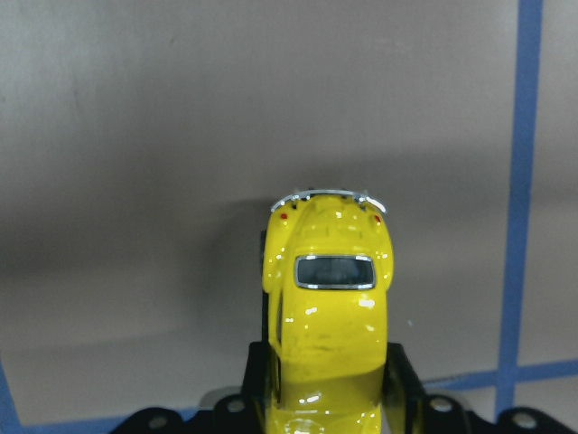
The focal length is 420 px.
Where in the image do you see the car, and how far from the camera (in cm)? (330, 297), 13.3 centimeters
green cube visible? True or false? false
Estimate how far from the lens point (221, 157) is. 17.3 centimeters
